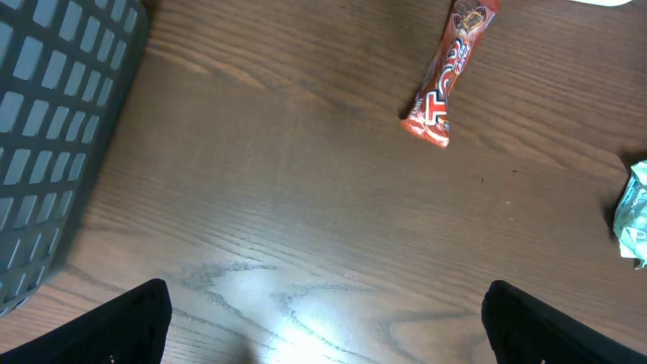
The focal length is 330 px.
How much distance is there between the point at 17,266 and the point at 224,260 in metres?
0.170

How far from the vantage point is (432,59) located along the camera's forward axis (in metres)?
0.363

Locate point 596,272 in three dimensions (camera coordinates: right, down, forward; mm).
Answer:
(308, 102, 370)

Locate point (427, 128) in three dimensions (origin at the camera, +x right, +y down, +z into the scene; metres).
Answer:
(0.104, -0.056, 0.340)

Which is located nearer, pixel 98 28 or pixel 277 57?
pixel 98 28

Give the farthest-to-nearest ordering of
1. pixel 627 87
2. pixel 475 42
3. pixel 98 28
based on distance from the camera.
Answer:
pixel 627 87
pixel 475 42
pixel 98 28

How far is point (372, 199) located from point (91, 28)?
292 mm

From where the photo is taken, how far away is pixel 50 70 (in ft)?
0.740

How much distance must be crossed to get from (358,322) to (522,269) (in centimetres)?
19.4

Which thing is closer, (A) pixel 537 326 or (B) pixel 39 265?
(A) pixel 537 326

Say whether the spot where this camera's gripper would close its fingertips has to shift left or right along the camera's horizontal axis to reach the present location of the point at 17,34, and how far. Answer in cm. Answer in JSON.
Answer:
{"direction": "left", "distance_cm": 18.3}

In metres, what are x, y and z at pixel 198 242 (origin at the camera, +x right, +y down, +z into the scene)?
(-0.139, 0.065, 0.356)

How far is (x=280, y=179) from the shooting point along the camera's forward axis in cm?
35.9

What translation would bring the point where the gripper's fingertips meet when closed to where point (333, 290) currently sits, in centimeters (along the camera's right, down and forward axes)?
(0.8, 8.5, 26.6)

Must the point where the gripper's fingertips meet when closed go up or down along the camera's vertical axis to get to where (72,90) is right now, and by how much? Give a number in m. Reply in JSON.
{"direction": "up", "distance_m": 0.106}

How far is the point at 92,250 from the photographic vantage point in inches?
13.90

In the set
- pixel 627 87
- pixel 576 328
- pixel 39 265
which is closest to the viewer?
pixel 576 328

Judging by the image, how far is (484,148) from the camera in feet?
1.198

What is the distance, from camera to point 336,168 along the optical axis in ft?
1.182

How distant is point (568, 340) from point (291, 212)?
308 millimetres

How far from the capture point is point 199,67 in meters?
0.355

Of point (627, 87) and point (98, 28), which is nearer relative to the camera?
point (98, 28)

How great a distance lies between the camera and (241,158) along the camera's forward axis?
0.357 meters

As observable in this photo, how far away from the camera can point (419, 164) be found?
0.363m

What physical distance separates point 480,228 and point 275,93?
27.2 cm

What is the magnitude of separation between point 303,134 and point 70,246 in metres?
0.280

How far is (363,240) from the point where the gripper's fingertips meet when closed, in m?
0.271
